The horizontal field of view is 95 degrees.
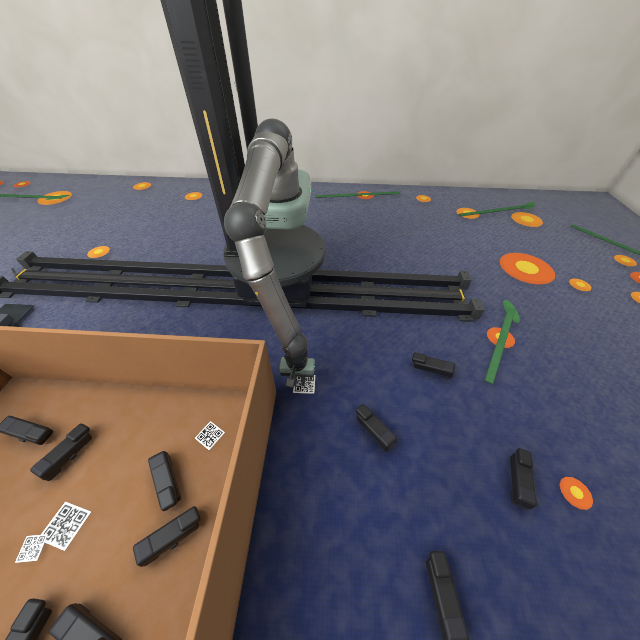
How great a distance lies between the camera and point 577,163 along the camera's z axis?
6.482 ft

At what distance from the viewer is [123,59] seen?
67.68 inches

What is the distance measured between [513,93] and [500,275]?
1169 millimetres

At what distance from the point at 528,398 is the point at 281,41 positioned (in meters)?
2.14

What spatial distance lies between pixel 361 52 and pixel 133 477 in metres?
2.24

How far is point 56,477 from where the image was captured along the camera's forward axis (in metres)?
0.83

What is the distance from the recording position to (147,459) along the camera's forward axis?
0.86m

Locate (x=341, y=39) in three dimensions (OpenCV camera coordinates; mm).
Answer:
(118, -1538, 1597)

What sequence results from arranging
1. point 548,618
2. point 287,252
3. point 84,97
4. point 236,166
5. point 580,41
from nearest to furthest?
1. point 548,618
2. point 236,166
3. point 287,252
4. point 580,41
5. point 84,97

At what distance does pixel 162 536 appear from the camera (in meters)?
0.70

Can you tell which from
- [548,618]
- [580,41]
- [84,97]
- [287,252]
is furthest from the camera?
[84,97]

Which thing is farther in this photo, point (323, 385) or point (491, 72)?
point (491, 72)

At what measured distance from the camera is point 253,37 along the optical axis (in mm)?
1613

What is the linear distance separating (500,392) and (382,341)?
44.8 centimetres

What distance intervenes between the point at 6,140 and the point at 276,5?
2.14m

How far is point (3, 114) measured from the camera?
1974 mm

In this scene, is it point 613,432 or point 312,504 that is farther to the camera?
point 613,432

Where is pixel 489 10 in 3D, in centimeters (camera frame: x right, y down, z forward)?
(86.3, -157.6, 148.3)

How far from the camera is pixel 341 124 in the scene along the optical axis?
1.89m

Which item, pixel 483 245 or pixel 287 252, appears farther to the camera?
pixel 483 245

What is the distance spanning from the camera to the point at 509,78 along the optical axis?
5.490 ft

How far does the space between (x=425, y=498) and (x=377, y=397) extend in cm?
32.0

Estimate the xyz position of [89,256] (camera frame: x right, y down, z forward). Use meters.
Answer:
(-1.217, -0.335, 1.537)
